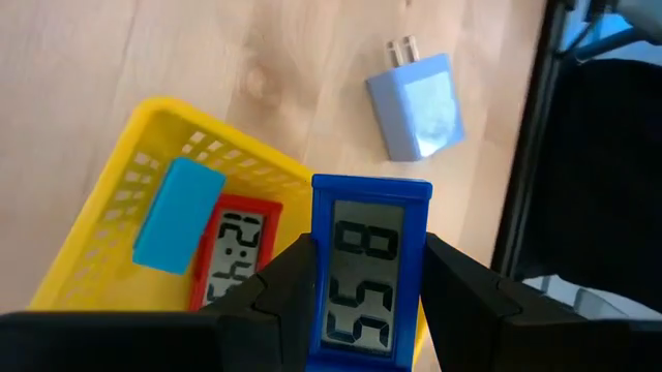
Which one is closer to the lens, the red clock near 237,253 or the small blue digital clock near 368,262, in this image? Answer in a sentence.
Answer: Of the red clock near 237,253 and the small blue digital clock near 368,262, the shallower in depth is the small blue digital clock.
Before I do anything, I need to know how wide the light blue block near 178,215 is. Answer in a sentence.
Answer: The physical width of the light blue block near 178,215 comes out to 0.018 m.
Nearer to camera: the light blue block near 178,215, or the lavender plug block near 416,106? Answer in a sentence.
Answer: Between the light blue block near 178,215 and the lavender plug block near 416,106, the one more in the foreground is the light blue block.
